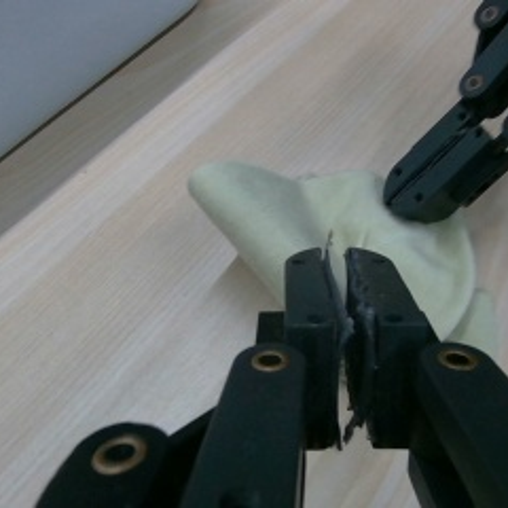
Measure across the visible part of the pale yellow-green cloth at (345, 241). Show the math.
Physical size ≈ 8.8 cm
Edges: (202, 207), (474, 273)
Size in pixels = sqrt((474 - 202)^2 + (273 - 207)^2) = 280 px
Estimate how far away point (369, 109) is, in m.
0.221
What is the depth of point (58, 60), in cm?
19.2
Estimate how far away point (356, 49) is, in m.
0.241
